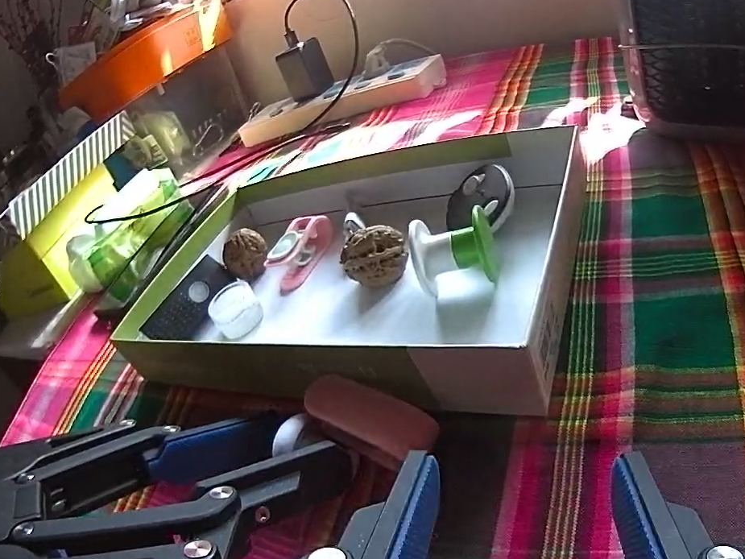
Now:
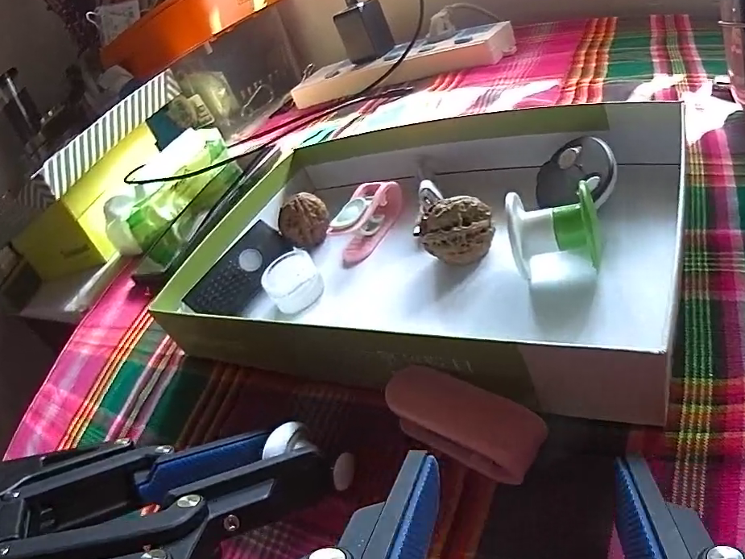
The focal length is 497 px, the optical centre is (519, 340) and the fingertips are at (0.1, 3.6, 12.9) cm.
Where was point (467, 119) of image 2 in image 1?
[392, 154]
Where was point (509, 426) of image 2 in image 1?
[407, 423]
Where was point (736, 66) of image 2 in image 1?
[636, 86]
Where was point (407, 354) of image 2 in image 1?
[325, 364]
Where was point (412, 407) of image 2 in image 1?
[328, 411]
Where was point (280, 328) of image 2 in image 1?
[227, 348]
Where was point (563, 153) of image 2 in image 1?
[467, 181]
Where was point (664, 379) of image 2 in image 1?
[548, 375]
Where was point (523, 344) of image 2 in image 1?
[411, 348]
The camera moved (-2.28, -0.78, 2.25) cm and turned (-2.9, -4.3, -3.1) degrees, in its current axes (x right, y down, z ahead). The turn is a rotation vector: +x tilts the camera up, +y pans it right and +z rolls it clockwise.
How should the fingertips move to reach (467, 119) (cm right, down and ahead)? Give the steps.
Match in image 1: (392, 154)
Lens distortion: too large to triangulate
Depth ≈ 23.7 cm
Right of the camera ≈ -2.7 cm
Down from the camera ≈ -11.4 cm
From the fingertips = (right, down, depth) − fingertips = (-2.7, -11.4, 23.7) − (0.1, 3.6, 12.9) = (-2.8, -15.0, 10.8) cm
If I closed now, would that point be between the fingertips? no
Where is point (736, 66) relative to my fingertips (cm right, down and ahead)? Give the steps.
Match in image 1: (636, 86)
Lens distortion: too large to triangulate
Depth ≈ 22.0 cm
Right of the camera ≈ 11.7 cm
Down from the camera ≈ -14.8 cm
From the fingertips = (right, down, depth) − fingertips = (11.7, -14.8, 22.0) − (0.1, 3.6, 12.9) = (11.6, -18.4, 9.1) cm
If I closed now, would that point be between the fingertips? no
